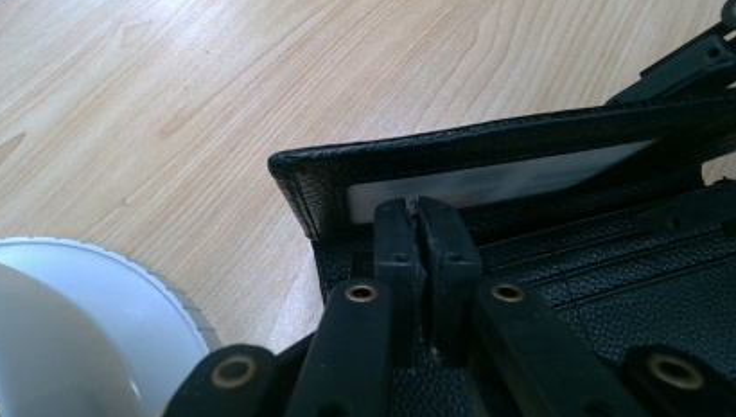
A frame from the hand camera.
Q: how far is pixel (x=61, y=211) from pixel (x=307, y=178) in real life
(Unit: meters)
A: 0.144 meters
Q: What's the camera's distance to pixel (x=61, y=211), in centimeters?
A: 16.8 centimeters
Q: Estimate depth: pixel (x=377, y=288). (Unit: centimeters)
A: 7.3 centimeters
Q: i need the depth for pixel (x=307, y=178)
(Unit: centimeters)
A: 8.7 centimeters
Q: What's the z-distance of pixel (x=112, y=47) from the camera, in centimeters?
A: 20.1 centimeters
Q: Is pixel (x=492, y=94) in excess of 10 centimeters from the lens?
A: yes
